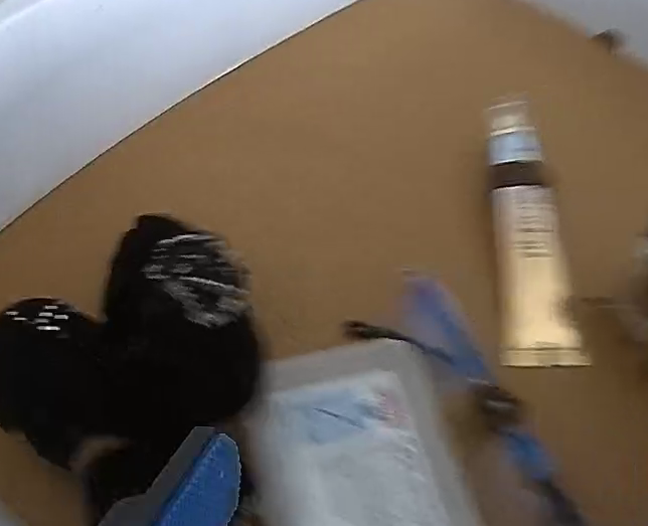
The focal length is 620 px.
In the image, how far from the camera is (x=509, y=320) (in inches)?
9.78

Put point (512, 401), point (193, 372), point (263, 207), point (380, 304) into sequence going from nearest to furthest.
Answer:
point (193, 372) < point (512, 401) < point (380, 304) < point (263, 207)

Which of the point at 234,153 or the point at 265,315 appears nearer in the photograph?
the point at 265,315

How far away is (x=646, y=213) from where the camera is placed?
286 millimetres

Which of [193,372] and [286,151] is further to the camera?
[286,151]

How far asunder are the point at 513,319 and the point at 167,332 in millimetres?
143

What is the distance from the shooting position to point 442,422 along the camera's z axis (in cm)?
21.9

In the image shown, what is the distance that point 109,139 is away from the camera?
29.5cm

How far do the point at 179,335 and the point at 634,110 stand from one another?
30.2cm

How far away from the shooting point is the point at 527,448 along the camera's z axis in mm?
214

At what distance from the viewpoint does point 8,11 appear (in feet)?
0.702

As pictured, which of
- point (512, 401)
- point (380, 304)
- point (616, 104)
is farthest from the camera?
point (616, 104)

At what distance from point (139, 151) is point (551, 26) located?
28.2cm

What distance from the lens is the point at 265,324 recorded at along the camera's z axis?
0.800ft

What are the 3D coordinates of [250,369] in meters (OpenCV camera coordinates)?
(-0.023, 0.032, 0.185)

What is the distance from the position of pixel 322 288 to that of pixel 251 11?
17.3cm

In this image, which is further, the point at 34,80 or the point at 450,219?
the point at 450,219

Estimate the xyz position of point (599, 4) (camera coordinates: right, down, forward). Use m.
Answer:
(0.180, -0.179, 0.366)

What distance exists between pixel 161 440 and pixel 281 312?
0.266 ft

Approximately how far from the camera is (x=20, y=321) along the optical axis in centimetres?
19.0

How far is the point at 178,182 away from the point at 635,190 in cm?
23.2

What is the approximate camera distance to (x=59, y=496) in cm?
19.7

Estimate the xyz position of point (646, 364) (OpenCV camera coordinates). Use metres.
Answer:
(0.135, 0.044, 0.235)
